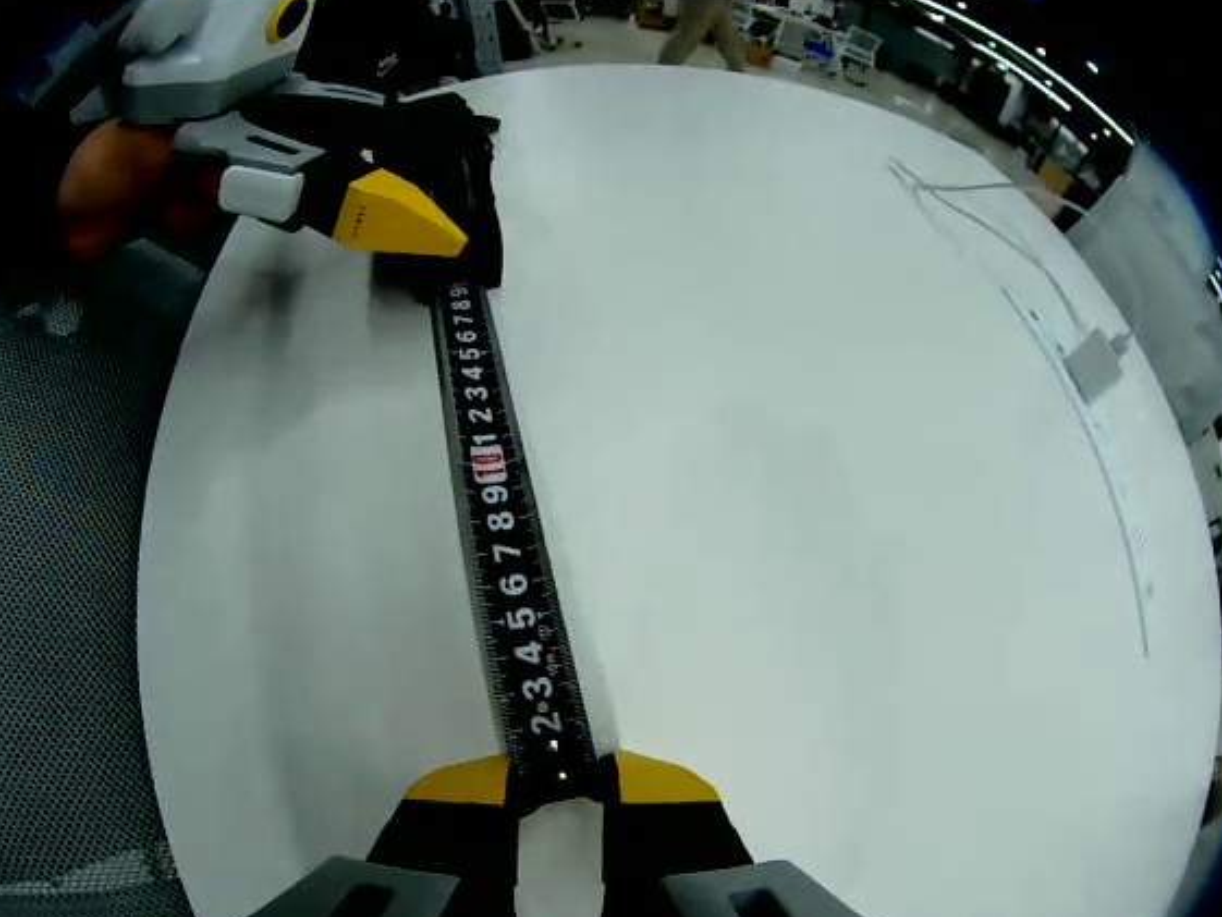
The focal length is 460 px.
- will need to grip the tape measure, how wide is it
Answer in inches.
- Around 0.8 inches
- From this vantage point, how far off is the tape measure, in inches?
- Around 4.3 inches
